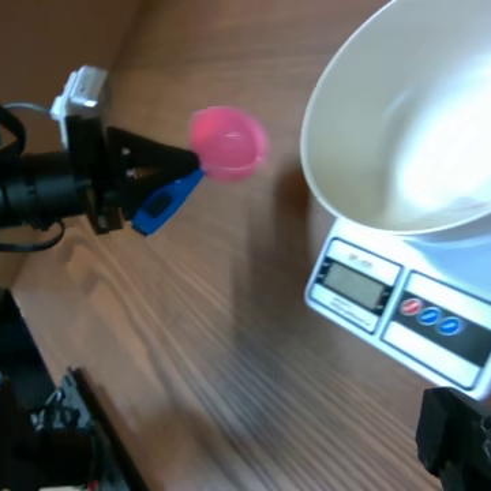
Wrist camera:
- does the white scale at (439, 300) fall within 11 cm of gripper tips
- No
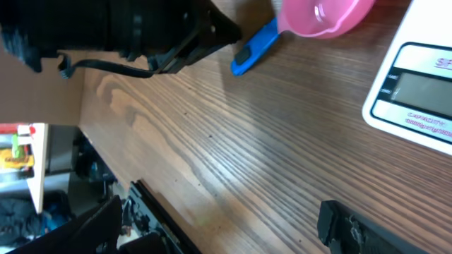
- does the scale at (407, 109) fall within 11 cm of gripper tips
- No
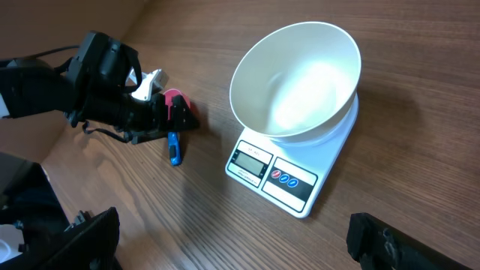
- does the white scale at (282, 169) fall within 11 cm of gripper tips
- No
